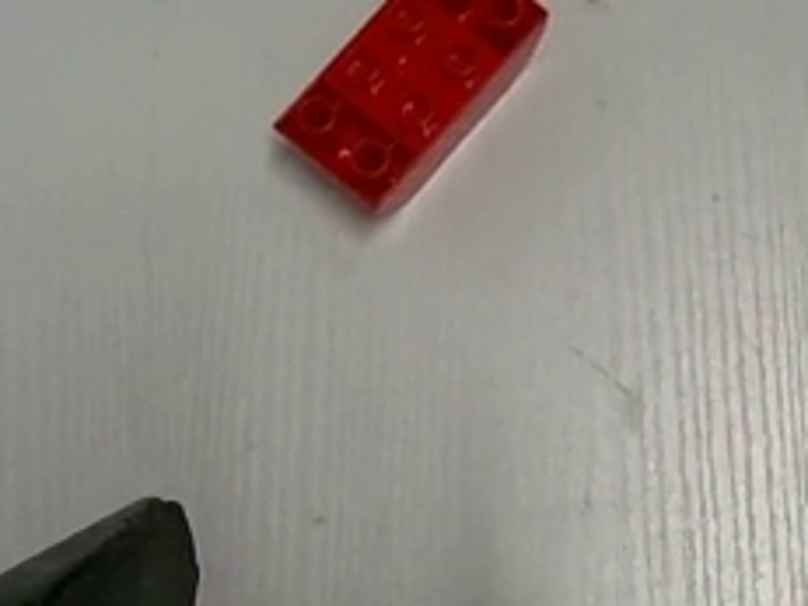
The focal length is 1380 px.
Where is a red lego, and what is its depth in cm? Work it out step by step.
Location: (435, 57)
Edge pixels: (366, 29), (472, 126)
Size in the image = √((472 - 366)² + (126 - 29)²) = 144 px
Actual size ≈ 3.4 cm
Depth = focal length · actual size / size in the image = 1380 · 3.4 / 144 = 32.6 cm
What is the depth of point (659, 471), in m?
0.33
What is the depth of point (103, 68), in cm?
33.5
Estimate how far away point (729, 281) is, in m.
0.33
